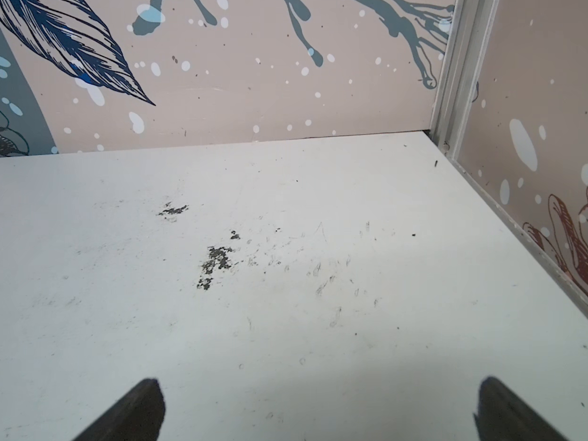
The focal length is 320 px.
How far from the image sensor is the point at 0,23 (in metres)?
0.39

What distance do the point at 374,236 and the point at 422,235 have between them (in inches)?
1.84

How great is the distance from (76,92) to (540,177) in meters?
0.57

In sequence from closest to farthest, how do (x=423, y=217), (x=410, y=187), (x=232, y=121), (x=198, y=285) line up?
1. (x=198, y=285)
2. (x=423, y=217)
3. (x=410, y=187)
4. (x=232, y=121)

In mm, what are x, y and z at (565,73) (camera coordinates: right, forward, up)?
(257, 276, 131)

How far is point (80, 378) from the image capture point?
0.22 meters

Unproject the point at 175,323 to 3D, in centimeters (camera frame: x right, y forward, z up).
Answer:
(-8.5, 24.3, -7.0)

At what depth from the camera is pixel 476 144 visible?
433 mm

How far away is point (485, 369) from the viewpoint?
20.1 cm

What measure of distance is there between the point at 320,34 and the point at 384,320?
0.35 meters

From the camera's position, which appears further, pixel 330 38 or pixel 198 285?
pixel 330 38

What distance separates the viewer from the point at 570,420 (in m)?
0.18

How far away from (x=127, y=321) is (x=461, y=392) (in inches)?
9.18

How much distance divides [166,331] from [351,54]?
38.5 cm

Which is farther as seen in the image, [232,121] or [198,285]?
[232,121]

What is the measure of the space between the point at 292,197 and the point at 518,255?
0.735 ft

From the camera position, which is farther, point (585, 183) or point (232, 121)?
point (232, 121)

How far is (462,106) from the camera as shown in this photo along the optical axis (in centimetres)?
44.7

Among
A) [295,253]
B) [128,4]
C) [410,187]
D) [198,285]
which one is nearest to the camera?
[198,285]

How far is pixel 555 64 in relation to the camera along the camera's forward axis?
28.5 cm

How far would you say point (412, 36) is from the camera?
1.368ft

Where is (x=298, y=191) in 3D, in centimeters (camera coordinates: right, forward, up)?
(0.7, 35.9, 3.1)

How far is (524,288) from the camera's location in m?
0.24
